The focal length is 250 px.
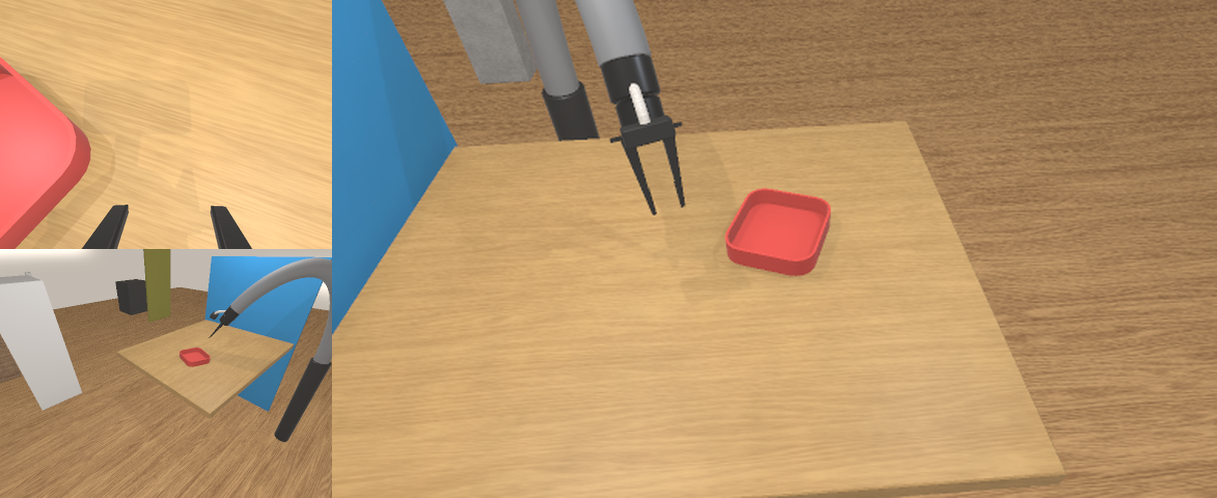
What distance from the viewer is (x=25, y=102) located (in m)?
0.216

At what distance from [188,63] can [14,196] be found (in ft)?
0.589

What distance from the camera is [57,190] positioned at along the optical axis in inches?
6.83

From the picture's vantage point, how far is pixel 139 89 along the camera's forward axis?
0.219 m

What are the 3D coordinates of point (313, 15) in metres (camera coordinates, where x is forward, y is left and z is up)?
(0.239, -0.142, 0.105)

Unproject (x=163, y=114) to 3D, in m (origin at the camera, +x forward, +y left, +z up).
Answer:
(0.211, 0.002, 0.009)

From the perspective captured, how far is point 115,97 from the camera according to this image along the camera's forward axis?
218 mm

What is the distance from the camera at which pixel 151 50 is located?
0.233 meters

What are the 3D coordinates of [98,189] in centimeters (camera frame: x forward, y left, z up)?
(19.1, 5.2, -5.0)

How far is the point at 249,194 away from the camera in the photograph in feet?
0.608

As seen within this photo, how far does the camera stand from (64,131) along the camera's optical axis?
0.674 feet

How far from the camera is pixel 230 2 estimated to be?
249 mm

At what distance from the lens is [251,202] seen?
183 mm
